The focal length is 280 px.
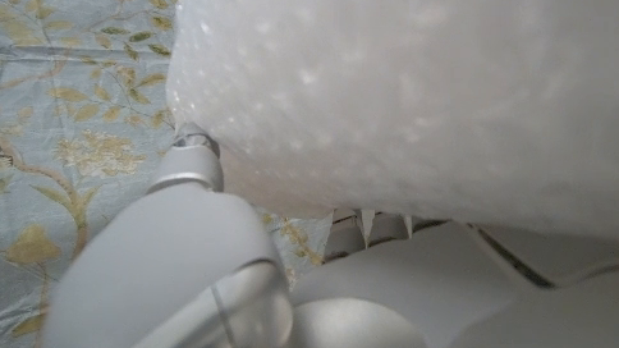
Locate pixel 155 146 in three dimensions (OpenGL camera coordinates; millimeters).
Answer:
(-235, 40, -474)

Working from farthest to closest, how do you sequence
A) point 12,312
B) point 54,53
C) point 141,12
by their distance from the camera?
point 141,12
point 54,53
point 12,312

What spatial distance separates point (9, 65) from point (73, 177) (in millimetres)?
171

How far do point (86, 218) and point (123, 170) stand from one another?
73 mm

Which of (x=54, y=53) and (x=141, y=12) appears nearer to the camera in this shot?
(x=54, y=53)

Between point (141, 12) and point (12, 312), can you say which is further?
point (141, 12)

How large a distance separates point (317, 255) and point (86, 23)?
1.740ft

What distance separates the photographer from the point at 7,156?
39.1 centimetres

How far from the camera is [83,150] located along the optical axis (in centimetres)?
43.0

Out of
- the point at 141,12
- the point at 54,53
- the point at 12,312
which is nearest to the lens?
the point at 12,312

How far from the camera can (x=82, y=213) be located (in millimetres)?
395

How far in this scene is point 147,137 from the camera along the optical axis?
47.6cm

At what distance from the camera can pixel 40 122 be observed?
0.424 meters

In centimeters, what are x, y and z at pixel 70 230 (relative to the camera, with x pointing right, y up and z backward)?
(-28.5, -6.3, -38.2)

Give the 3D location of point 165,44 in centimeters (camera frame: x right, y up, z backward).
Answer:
(-26.3, 22.3, -56.4)

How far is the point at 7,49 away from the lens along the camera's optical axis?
0.440 m

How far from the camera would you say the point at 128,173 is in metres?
0.439

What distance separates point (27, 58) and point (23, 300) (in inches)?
11.98

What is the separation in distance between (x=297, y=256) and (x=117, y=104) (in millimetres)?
370

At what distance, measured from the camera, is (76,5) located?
0.507 metres

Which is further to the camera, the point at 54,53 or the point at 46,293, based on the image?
the point at 54,53

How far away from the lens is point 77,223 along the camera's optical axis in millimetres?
388

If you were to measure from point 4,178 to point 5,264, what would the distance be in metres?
0.095
